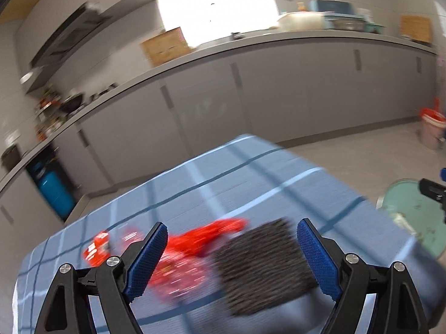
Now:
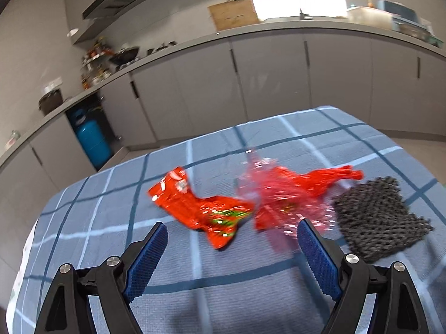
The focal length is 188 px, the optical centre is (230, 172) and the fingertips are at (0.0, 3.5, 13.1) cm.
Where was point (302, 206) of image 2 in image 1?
[177, 266]
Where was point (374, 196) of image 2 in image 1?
[259, 245]
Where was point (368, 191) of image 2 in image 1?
[252, 241]
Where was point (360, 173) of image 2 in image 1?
[242, 223]
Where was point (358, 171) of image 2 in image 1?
[239, 221]
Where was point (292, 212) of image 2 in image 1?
[166, 272]
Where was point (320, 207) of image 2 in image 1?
[195, 266]
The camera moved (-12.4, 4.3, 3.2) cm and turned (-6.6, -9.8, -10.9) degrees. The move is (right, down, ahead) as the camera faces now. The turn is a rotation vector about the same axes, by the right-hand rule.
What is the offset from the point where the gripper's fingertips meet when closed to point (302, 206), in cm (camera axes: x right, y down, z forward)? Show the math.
Same point in image 1: (177, 266)
Lens distortion: too large to triangulate
Depth by eye ≈ 18.2 cm
Right of the camera ≈ 7.4 cm
Down from the camera ≈ 3.5 cm
From the fingertips = (right, down, depth) - fingertips = (7.4, 3.5, 18.2) - (0.0, 3.5, 13.1) = (7.4, 0.0, 5.1) cm
Between the fingers? no
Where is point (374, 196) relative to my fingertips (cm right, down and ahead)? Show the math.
Same point in image 1: (259, 245)
Lens distortion: too large to triangulate
Depth by eye ≈ 17.2 cm
Right of the camera ≈ 17.0 cm
Down from the camera ≈ 2.8 cm
From the fingertips = (right, down, depth) - fingertips = (17.0, 2.8, 17.2) - (0.0, 3.5, 13.1) = (17.0, -0.7, 4.1) cm
Between the fingers? no
